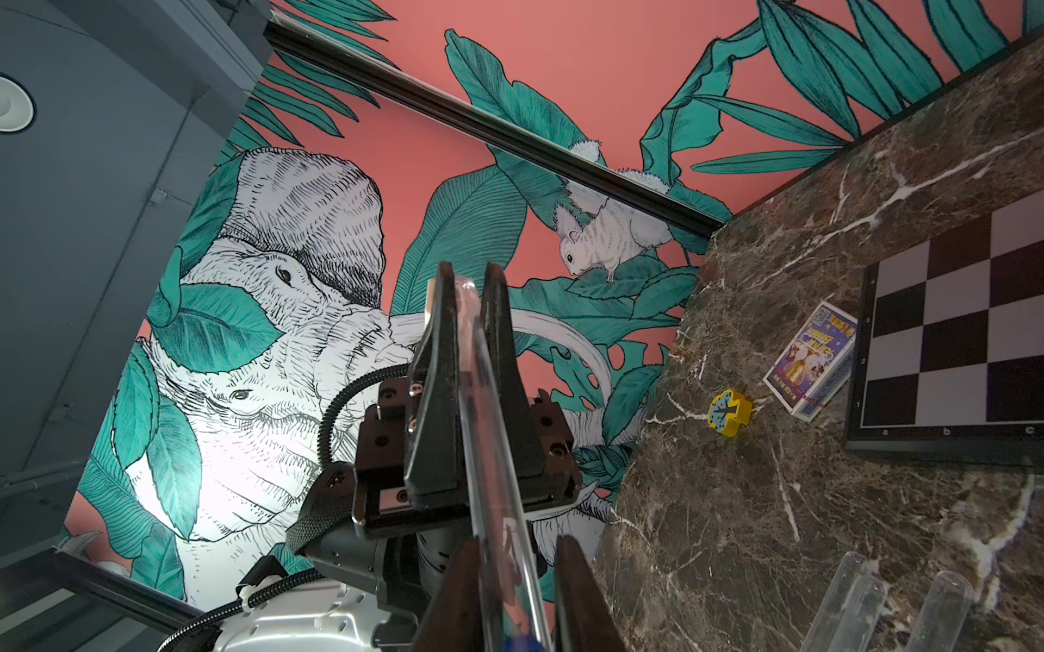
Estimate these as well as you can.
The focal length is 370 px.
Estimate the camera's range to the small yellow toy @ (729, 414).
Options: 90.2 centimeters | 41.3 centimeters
41.3 centimeters
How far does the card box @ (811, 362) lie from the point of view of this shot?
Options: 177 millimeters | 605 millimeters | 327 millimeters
327 millimeters
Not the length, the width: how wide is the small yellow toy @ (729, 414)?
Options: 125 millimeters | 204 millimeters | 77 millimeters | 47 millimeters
47 millimeters
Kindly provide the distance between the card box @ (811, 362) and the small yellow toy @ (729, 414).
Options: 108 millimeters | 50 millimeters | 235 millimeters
108 millimeters
